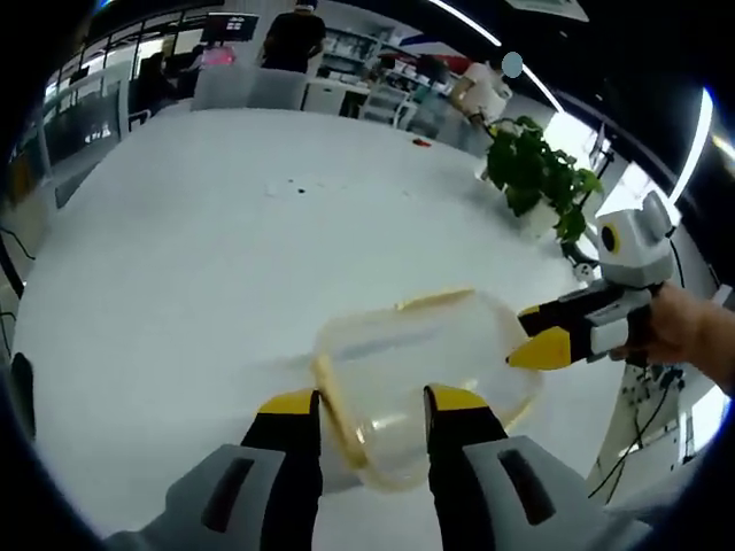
Operator: How far from the camera would you say the white bench at (208, 264) is?
(A) 21.3 centimetres (B) 39.6 centimetres
Robot: A
Operator: Of point (186, 191) and point (208, 429), which one is farther from the camera?
(A) point (208, 429) (B) point (186, 191)
Robot: B
Operator: Let me know whether point (371, 88) is farther from the camera than 300 centimetres.
(A) Yes (B) No
Robot: B
Operator: Guess how far point (312, 142) is from the lens.
(A) 110.5 centimetres (B) 51.0 centimetres
Robot: B
Operator: Which of point (335, 481) or point (551, 268) is the shorter distance from the camera?
(A) point (335, 481) (B) point (551, 268)
Robot: A
Operator: Compute the depth of point (431, 401) in camera coordinates.
(A) 17.2 centimetres (B) 9.1 centimetres
Robot: B
Operator: distance the white bench at (208, 264) and point (371, 88)
(A) 430.9 centimetres (B) 281.5 centimetres
Robot: B
